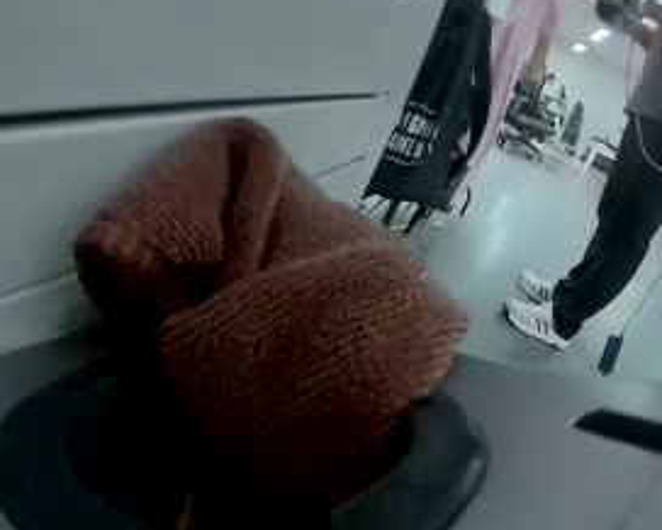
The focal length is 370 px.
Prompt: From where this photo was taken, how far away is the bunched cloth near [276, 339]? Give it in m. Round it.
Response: 0.08

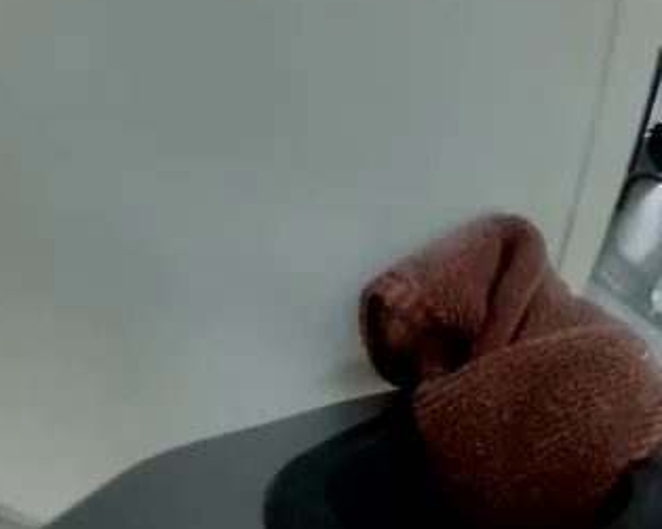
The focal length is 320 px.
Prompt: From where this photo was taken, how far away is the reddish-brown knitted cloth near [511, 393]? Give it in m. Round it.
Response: 0.06

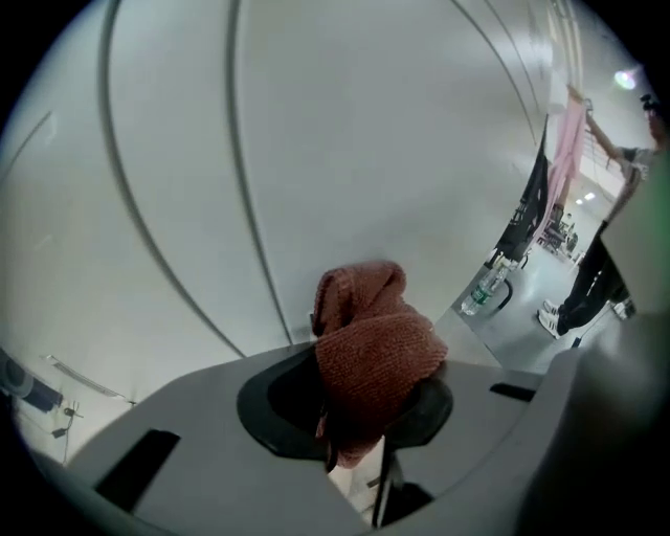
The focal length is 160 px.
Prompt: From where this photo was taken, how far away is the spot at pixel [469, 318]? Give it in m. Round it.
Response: 0.61

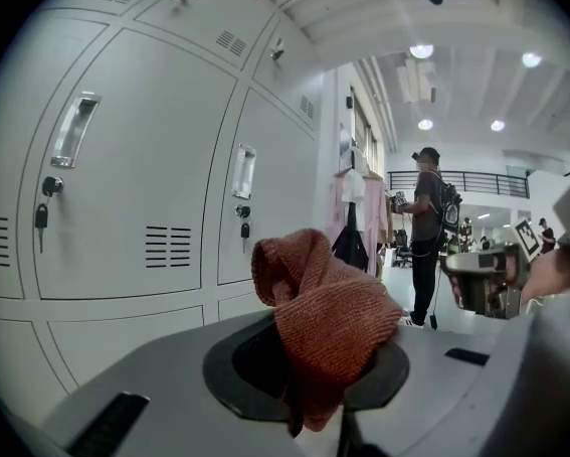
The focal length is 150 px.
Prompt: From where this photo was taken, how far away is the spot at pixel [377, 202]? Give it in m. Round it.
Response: 1.14

